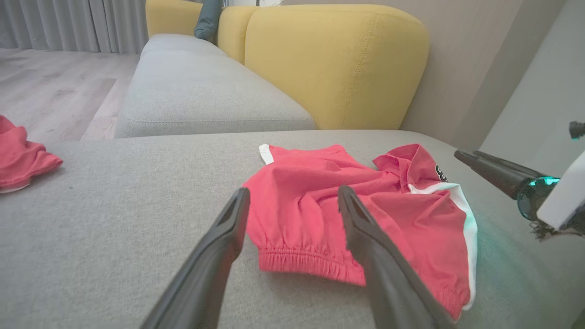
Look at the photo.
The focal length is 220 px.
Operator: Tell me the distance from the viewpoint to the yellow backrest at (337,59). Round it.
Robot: 27 in
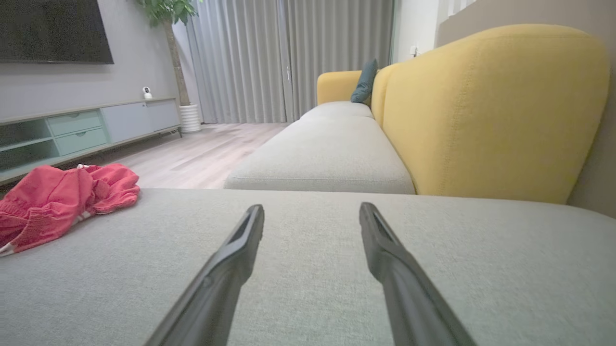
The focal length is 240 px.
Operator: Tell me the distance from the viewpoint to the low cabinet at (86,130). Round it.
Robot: 76 in
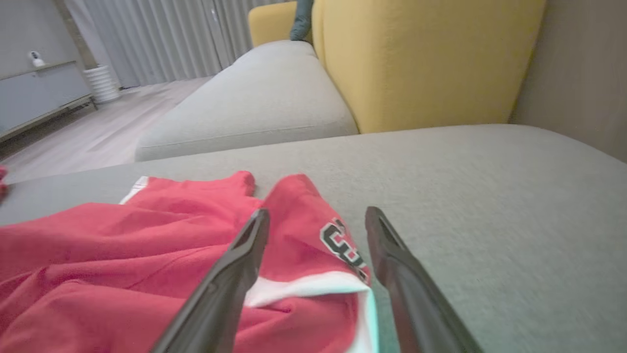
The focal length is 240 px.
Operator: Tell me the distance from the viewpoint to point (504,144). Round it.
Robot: 12 in
